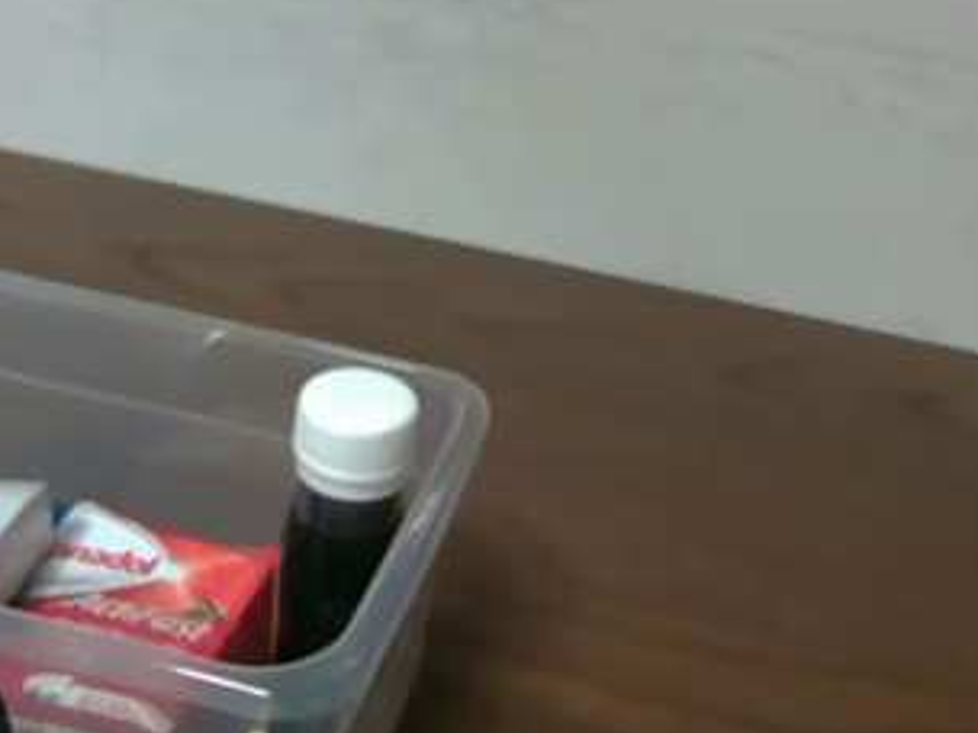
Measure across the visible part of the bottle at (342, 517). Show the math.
Actual span: about 2.8 cm
Opposite edges: (289, 510), (398, 525)
Span in pixels = sqrt((398 - 289)^2 + (525 - 510)^2) = 110 px
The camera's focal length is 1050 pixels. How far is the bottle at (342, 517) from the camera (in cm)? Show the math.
Distance = focal length * actual span / span in pixels = 1050 * 2.8 / 110 = 26.7 cm
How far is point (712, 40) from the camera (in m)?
0.56
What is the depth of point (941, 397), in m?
0.55
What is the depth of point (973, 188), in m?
0.56
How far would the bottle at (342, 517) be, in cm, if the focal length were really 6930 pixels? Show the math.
Distance = focal length * actual span / span in pixels = 6930 * 2.8 / 110 = 176.4 cm
